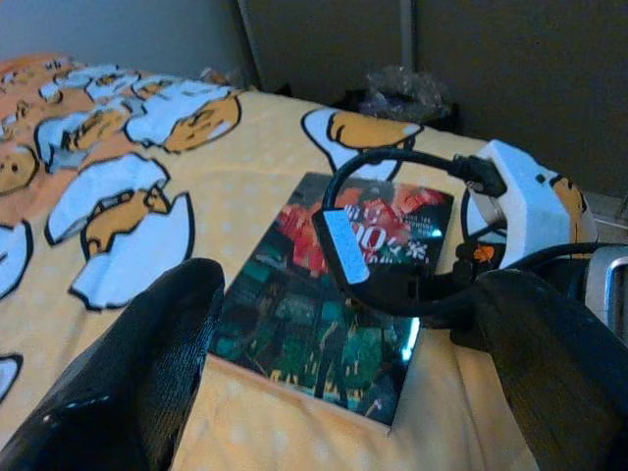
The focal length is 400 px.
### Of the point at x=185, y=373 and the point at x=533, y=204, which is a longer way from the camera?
The point at x=533, y=204.

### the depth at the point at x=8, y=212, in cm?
43.6 centimeters.

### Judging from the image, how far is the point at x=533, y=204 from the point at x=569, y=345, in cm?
14.0 centimeters.

